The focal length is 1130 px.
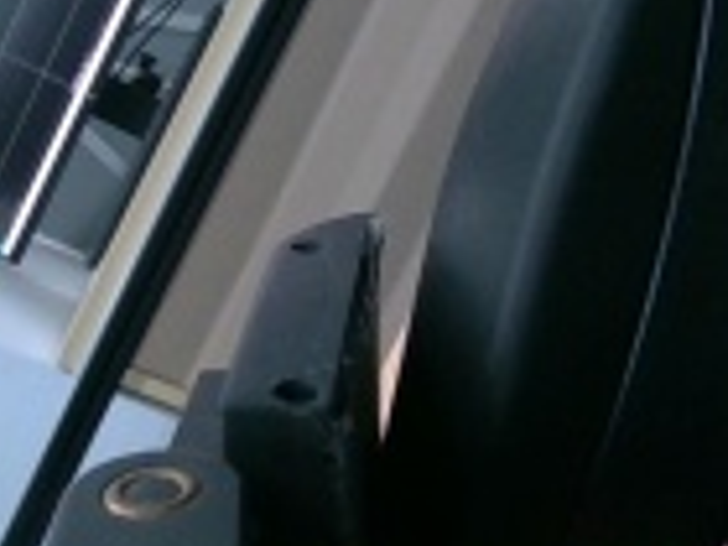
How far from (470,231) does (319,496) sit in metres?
0.02

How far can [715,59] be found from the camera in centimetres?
7.6

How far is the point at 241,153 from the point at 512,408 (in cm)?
145.7

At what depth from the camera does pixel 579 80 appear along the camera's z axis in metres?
0.08

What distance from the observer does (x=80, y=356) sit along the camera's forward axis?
1.44 m

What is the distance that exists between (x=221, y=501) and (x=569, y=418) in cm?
2.5

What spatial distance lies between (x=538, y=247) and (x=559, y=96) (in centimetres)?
1.1

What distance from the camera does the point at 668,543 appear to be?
8.1 centimetres

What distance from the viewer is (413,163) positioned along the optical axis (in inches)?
62.00

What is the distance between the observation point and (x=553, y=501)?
80 mm

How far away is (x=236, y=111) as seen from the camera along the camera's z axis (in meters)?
1.18

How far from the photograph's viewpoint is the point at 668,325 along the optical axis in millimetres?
78

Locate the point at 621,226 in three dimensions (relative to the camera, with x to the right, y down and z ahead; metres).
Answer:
(0.018, -0.003, 0.077)

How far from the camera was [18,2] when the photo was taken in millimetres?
1820

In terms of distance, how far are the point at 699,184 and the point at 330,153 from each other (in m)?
1.48

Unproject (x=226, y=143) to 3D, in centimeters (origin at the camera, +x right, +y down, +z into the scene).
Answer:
(-14.1, -13.5, 118.0)

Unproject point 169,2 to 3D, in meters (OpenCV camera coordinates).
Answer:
(-0.328, -0.460, 1.927)
